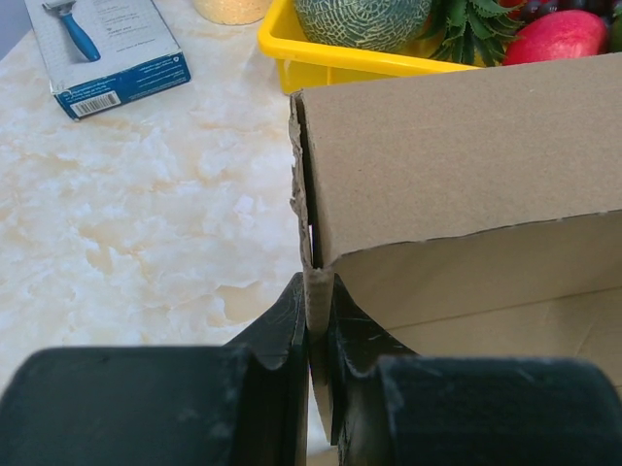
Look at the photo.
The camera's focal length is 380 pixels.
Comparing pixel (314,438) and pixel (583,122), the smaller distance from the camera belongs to pixel (583,122).
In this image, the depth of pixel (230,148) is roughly 32.7 centimetres.
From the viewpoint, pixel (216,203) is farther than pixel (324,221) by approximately 20.1 centimetres.
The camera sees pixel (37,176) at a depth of 31.4 centimetres.
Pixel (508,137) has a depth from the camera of 11.1 centimetres.
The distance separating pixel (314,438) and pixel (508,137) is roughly 19.5 centimetres.
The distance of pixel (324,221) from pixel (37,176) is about 32.2 centimetres.
